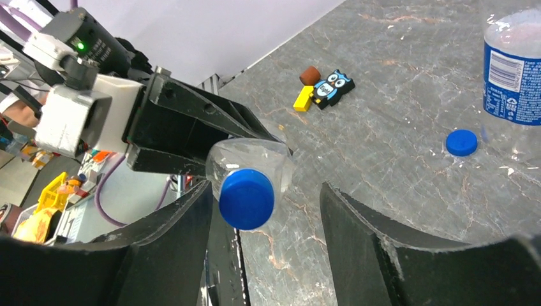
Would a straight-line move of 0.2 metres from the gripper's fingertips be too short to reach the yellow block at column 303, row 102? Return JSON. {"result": true}
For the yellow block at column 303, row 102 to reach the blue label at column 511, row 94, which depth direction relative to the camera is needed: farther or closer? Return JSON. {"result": "closer"}
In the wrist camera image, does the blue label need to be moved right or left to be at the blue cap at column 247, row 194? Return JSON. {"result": "left"}
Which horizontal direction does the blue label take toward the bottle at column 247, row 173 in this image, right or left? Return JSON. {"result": "left"}
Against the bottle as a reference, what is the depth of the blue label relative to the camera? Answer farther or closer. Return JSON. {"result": "farther"}
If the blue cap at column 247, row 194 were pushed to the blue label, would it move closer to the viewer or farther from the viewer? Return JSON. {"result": "farther"}
